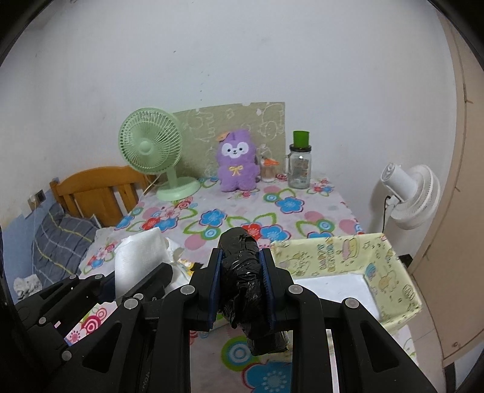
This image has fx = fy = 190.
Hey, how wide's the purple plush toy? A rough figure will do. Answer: About 126 mm
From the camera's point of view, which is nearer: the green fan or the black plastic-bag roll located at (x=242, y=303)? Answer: The black plastic-bag roll
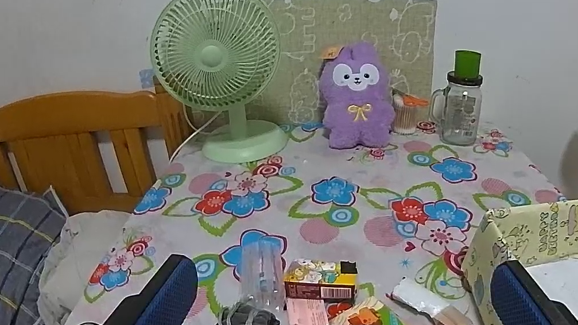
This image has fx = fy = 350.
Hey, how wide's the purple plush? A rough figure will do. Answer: About 129 mm
